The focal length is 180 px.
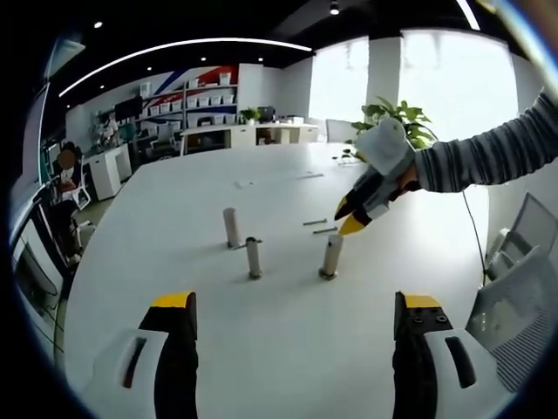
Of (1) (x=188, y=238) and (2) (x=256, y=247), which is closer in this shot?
(2) (x=256, y=247)

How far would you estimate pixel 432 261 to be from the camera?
27.1 centimetres

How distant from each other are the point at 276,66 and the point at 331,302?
20.314 ft

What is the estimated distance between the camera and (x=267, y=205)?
0.420m

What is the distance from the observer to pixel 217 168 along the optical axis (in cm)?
64.8

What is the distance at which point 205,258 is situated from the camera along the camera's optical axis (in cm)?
26.2

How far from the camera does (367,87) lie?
2.355 m

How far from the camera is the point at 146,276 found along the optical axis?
20.9cm

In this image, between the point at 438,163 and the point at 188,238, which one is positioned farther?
the point at 188,238

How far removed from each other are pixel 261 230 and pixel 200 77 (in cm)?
563.3

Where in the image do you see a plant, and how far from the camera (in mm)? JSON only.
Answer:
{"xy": [392, 113], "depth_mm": 689}

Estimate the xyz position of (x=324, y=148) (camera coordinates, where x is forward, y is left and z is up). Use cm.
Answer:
(108.9, -20.5, 40.3)

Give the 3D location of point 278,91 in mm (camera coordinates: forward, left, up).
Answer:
(4698, 395, 3693)

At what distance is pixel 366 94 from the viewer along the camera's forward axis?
242.2 centimetres

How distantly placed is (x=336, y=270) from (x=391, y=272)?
9.2cm

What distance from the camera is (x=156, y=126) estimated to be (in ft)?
11.187

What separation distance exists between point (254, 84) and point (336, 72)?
8.332ft

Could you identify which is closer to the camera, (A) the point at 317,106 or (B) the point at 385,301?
(B) the point at 385,301
